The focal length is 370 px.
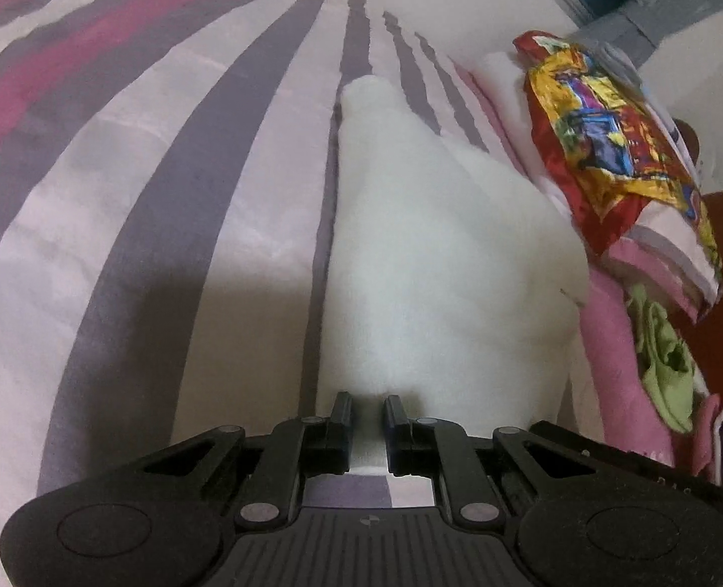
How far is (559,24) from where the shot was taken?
2.587 feet

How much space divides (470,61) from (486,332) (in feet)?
3.381

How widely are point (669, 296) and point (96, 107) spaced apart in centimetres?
91.7

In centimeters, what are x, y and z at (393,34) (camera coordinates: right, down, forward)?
(6.5, -56.4, 67.2)

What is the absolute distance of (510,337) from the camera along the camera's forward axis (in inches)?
8.29

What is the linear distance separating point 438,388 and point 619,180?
49.2 cm

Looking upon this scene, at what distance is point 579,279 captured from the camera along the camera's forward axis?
258 millimetres

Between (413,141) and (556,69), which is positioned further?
(556,69)

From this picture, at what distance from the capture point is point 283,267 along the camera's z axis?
0.193m

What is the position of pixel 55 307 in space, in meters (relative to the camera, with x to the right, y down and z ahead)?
(-0.118, 0.003, 0.109)

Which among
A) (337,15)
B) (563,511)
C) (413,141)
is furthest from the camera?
(337,15)

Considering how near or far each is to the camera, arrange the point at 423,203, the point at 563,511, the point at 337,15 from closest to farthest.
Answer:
1. the point at 563,511
2. the point at 423,203
3. the point at 337,15

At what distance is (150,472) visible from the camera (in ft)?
0.222

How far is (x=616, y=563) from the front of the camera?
36mm

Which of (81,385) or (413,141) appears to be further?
(413,141)

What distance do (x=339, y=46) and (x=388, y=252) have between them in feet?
1.343

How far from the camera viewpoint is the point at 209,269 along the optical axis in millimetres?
168

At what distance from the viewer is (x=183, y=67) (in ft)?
0.774

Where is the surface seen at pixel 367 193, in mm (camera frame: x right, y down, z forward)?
(3, -57, 212)

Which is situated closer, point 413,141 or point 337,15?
point 413,141

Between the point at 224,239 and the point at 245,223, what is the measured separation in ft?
0.054

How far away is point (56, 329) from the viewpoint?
10.6 centimetres

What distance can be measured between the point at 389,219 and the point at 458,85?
2.190ft
